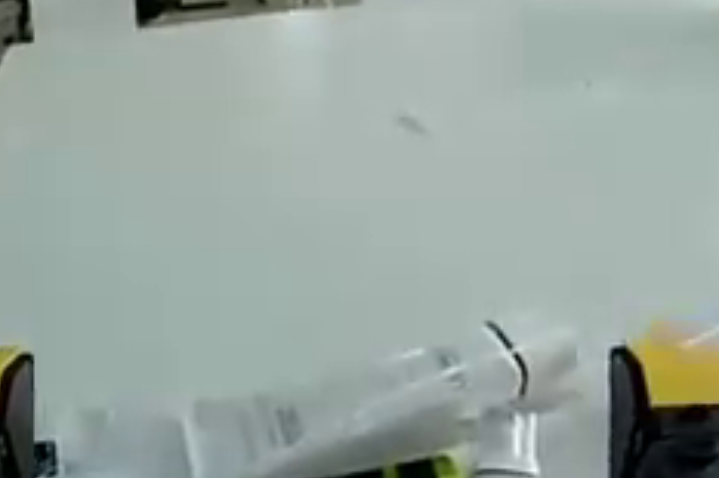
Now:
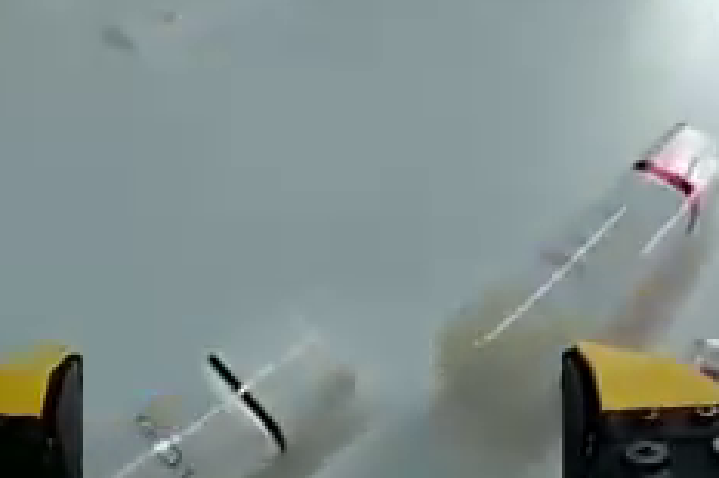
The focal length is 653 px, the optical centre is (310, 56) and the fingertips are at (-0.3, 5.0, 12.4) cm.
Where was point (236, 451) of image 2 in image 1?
[499, 385]
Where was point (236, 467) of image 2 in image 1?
[491, 397]
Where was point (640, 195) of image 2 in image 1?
out of view
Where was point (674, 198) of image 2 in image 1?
out of view
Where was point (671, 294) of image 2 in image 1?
out of view
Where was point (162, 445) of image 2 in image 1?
[452, 370]
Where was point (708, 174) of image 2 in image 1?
out of view
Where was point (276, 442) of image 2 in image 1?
[520, 389]
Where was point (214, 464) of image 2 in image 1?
[483, 389]
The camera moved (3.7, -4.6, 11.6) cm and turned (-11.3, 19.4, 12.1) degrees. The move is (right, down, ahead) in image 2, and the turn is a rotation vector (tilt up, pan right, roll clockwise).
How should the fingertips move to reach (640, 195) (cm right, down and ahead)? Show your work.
Match in image 1: out of view, so can't triangulate
Depth: about 23.9 cm
Right of the camera: about 13.5 cm
Down from the camera: about 5.7 cm
Offset = (right, down, depth) - fingertips = (13.5, 5.7, 23.9) - (-0.3, 5.0, 12.4) = (13.8, 0.7, 11.5) cm
Between the fingers? no
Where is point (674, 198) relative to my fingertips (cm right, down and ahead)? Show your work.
Match in image 1: out of view, so can't triangulate
Depth: about 23.7 cm
Right of the camera: about 15.2 cm
Down from the camera: about 5.9 cm
Offset = (right, down, depth) - fingertips = (15.2, 5.9, 23.7) - (-0.3, 5.0, 12.4) = (15.5, 0.9, 11.3) cm
Between the fingers? no
